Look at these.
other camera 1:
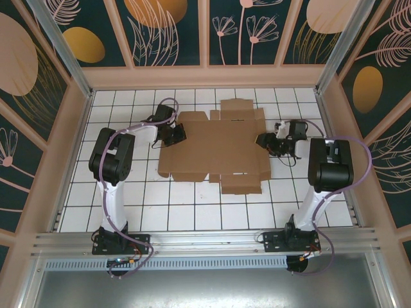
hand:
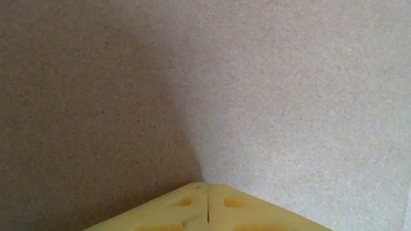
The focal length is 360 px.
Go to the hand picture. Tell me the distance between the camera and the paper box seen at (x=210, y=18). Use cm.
approx. 9.3 centimeters
